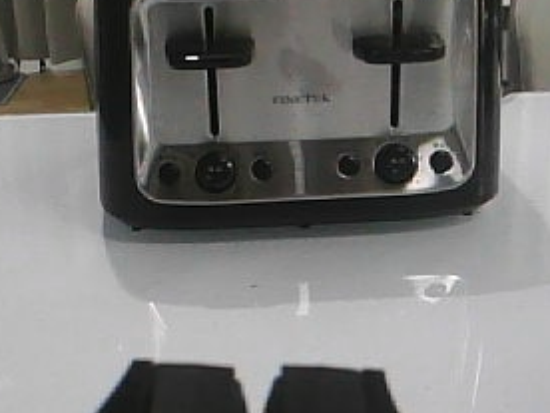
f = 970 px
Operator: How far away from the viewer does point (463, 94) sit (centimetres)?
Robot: about 61.9 cm
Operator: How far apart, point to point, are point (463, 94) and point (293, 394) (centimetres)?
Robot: about 53.2 cm
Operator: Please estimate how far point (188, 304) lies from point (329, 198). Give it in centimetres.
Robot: about 12.4 cm
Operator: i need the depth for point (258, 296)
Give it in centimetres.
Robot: about 56.8 cm
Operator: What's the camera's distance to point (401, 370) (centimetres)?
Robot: about 48.8 cm
